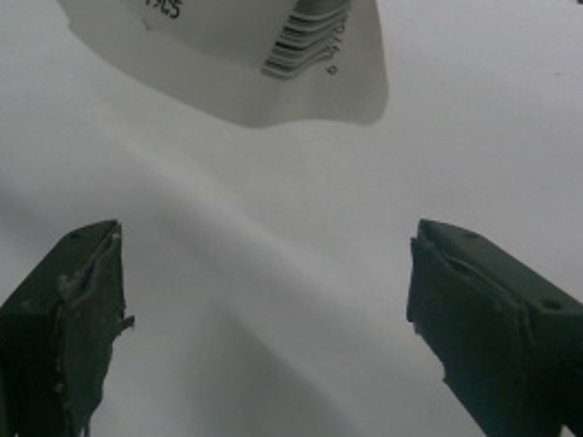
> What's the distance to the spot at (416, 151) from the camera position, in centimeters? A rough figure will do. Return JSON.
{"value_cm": 22}
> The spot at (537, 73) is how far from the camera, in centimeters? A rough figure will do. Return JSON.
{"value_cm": 29}
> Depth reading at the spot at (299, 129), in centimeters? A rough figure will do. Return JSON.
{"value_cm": 21}
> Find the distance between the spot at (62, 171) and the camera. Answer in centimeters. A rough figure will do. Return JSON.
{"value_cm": 17}
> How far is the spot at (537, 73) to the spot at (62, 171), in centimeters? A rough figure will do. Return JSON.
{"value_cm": 26}
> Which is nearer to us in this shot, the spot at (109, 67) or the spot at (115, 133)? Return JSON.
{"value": "spot at (115, 133)"}
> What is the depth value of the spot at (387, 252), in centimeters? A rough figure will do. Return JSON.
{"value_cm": 17}
